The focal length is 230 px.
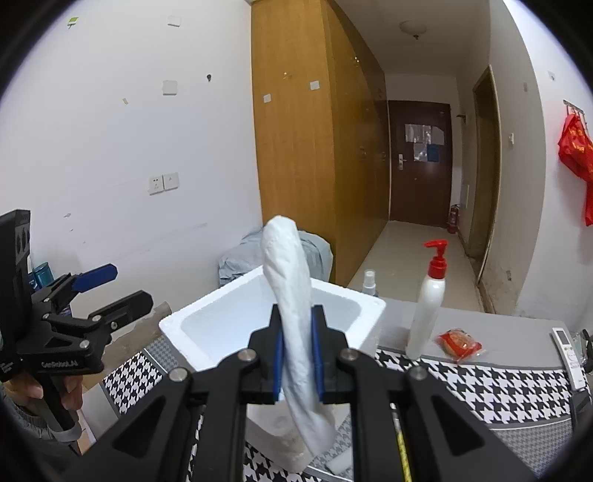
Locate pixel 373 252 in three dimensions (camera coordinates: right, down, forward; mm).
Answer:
(871, 1, 2496)

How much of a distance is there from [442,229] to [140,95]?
393.3 centimetres

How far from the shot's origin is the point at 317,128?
122.9 centimetres

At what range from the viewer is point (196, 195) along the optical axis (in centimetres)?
115.4

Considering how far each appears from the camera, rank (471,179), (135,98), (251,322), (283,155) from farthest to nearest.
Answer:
1. (471,179)
2. (283,155)
3. (135,98)
4. (251,322)

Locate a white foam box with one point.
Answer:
[365,310]

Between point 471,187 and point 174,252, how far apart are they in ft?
10.16

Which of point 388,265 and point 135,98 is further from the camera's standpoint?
point 388,265

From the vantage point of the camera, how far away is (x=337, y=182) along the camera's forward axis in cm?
135.4

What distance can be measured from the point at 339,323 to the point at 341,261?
4.688 ft

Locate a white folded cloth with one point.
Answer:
(293, 319)

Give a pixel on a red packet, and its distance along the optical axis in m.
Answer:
(460, 344), 0.291 m

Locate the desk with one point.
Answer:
[493, 386]

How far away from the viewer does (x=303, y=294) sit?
0.10 m

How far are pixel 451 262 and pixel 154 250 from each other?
2688 millimetres

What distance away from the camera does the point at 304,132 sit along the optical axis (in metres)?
1.28

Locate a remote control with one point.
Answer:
(569, 347)

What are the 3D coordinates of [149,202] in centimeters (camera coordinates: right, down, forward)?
(-71.5, -23.9, 91.5)

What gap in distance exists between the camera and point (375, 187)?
7.900 feet

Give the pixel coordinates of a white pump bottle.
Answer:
(428, 308)

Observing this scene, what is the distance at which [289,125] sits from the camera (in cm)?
130.1

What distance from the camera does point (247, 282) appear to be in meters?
0.28

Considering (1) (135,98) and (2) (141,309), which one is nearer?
(2) (141,309)
